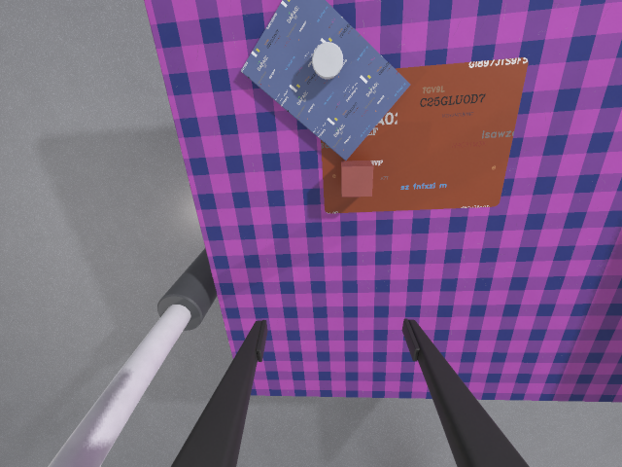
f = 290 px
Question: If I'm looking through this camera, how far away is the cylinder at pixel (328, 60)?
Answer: 0.358 m

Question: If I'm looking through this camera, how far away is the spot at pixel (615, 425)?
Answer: 1.562 m

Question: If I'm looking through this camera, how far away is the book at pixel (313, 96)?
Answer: 0.398 m

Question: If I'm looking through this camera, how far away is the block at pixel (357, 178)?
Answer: 0.408 m

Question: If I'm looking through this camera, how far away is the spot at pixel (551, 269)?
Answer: 0.494 m

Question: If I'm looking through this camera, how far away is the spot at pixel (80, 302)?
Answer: 1.471 m

